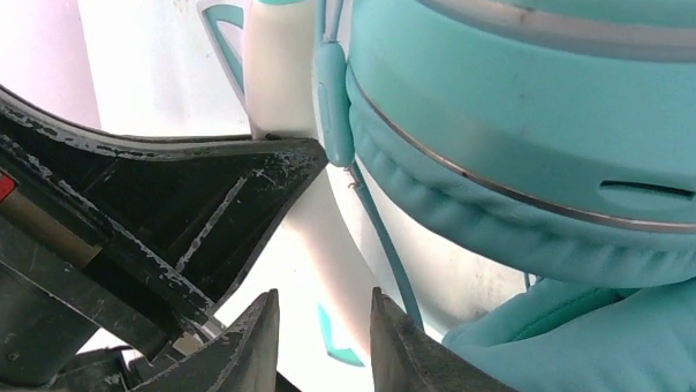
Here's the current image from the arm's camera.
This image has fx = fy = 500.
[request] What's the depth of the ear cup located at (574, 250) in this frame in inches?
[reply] 3.4 in
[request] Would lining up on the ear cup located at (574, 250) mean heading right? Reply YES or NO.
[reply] YES
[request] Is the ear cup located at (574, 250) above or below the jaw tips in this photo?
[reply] above
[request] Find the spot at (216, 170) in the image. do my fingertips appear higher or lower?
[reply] lower
